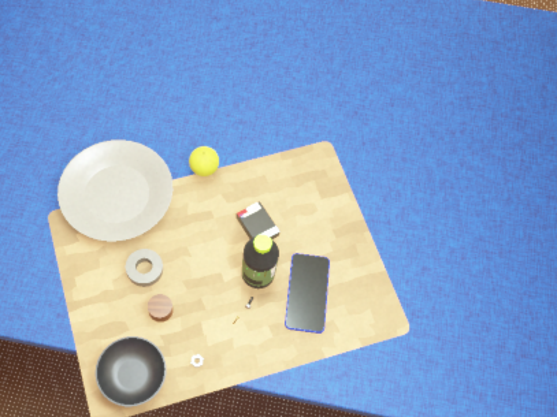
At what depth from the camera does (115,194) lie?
1353mm

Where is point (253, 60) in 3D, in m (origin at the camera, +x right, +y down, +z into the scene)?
(-0.056, -0.324, 1.532)

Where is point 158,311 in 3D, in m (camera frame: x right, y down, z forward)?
(-0.217, 0.185, 1.229)

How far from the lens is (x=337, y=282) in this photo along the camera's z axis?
4.311 ft

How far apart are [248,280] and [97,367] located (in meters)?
0.311

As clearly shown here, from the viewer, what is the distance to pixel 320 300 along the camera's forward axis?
1.287 meters

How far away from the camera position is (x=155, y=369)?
3.936 ft

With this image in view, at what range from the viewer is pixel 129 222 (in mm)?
1327

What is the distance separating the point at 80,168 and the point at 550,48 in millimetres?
1067

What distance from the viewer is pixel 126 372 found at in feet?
3.930

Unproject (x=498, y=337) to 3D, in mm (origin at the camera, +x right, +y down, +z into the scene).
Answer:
(399, 235, 1294)

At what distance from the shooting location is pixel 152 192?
1360 mm

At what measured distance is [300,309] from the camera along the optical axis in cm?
127.5

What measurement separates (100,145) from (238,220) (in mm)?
321

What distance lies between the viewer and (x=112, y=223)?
4.343 ft
